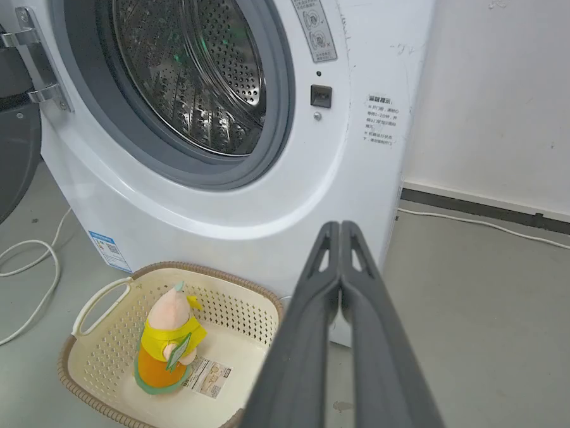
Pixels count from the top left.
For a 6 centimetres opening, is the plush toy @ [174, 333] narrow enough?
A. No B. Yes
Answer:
A
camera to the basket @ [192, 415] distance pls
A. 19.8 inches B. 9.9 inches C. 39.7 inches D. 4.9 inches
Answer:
A
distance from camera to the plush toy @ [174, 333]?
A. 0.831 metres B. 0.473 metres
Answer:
B
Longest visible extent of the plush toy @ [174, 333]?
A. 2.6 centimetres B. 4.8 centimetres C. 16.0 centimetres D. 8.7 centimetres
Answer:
C
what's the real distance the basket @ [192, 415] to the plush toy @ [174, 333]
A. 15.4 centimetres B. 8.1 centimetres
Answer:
A
